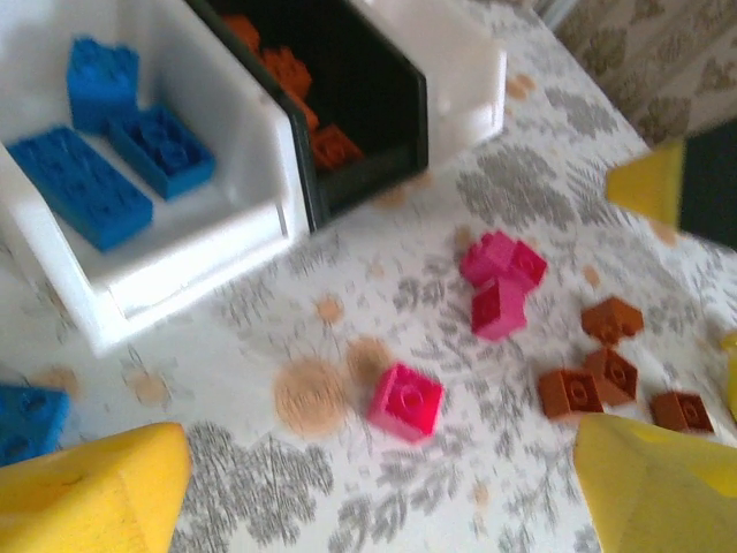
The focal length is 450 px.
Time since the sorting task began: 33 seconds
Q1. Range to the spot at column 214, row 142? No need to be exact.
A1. 25 cm

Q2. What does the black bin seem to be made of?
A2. The black bin seems to be made of plastic.

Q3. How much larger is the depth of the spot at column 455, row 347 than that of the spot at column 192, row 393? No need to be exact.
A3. 8 cm

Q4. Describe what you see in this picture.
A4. Yellow gripper fingers reach over a floral-patterned cloth scattered with pink, brown and blue toy bricks, near white and black bins that hold more bricks.

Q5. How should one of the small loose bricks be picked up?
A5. Grip it gently by opposite sides.

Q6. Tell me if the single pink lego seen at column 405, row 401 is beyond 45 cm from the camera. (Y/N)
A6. N

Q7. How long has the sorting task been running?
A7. 33 seconds

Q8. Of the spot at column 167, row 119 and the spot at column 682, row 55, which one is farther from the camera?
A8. the spot at column 682, row 55

